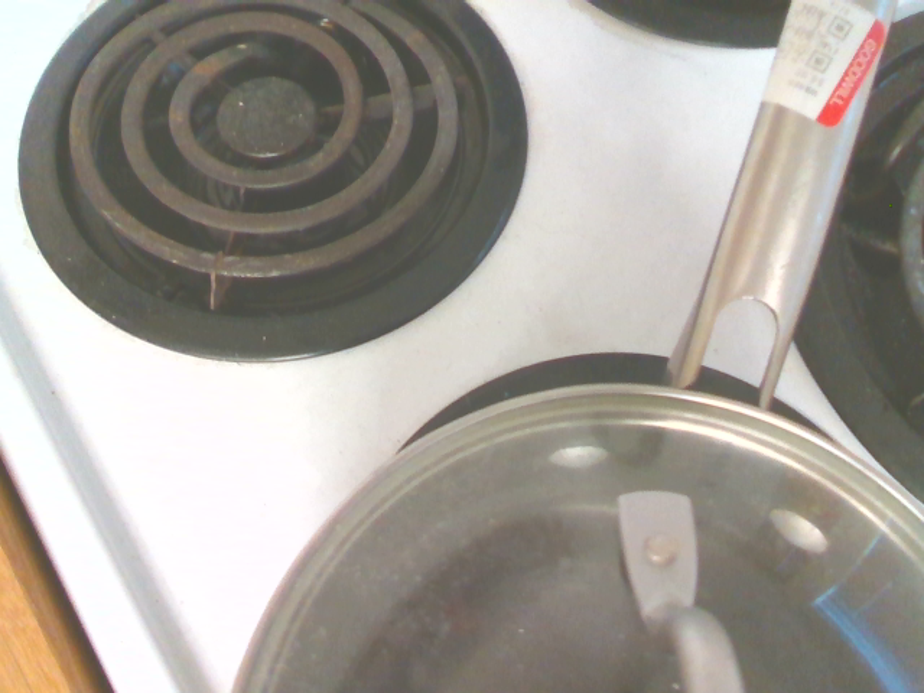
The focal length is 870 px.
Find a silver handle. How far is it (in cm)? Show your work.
Pixel: (797, 158)
Edges: (726, 217), (821, 248)
Size in the image = sqrt((821 - 726)**2 + (248 - 217)**2) = 100 px
Real size ~ 2.4 cm
Distance from the camera = focal length * real size / size in the image = 870 * 2.4 / 100 = 20.9 cm
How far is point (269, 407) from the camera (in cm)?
29.3
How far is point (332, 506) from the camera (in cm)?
28.2
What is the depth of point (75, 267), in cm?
30.6
